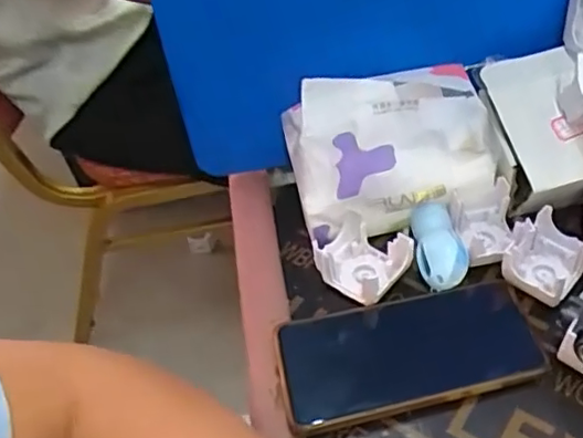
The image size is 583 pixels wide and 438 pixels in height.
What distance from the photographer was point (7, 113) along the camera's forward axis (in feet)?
3.40

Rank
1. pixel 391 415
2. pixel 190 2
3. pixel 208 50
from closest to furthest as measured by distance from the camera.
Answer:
pixel 391 415 → pixel 190 2 → pixel 208 50

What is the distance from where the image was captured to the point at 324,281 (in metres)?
0.45

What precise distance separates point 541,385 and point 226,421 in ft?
0.63

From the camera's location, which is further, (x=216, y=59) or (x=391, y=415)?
(x=216, y=59)

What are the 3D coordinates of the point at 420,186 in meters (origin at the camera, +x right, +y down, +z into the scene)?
(0.094, -0.024, 0.458)

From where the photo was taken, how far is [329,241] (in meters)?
0.46

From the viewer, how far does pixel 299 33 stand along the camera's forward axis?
43.8 centimetres

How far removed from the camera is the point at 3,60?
38.82 inches

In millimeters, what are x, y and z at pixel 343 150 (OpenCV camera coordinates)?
(36, -46, 435)

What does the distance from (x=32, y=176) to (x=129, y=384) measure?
792 millimetres

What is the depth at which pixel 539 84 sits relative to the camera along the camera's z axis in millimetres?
464

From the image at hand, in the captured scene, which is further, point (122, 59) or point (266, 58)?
point (122, 59)

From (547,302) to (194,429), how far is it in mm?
237

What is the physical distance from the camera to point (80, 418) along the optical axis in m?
0.33

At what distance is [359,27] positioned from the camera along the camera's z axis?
1.554 ft

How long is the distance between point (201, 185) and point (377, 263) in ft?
2.09

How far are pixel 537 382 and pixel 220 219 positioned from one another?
79.8 cm

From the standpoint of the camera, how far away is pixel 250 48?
1.485 feet

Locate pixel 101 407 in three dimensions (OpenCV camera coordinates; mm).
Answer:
(-90, 91, 330)

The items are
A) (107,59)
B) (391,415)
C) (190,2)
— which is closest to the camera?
(391,415)

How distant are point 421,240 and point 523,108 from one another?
13.3 cm

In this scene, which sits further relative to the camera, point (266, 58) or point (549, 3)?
point (549, 3)
